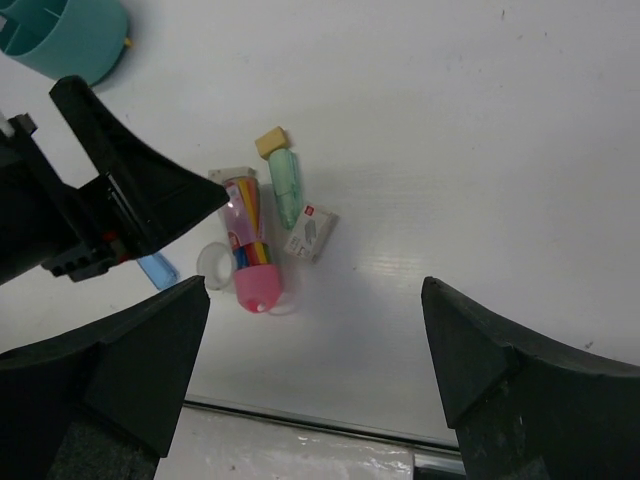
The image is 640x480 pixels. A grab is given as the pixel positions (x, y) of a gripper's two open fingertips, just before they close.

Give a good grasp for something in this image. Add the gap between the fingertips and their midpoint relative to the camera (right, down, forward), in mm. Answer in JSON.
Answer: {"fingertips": [[295, 272], [330, 195]], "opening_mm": 82, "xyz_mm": [-16, -3, 382]}

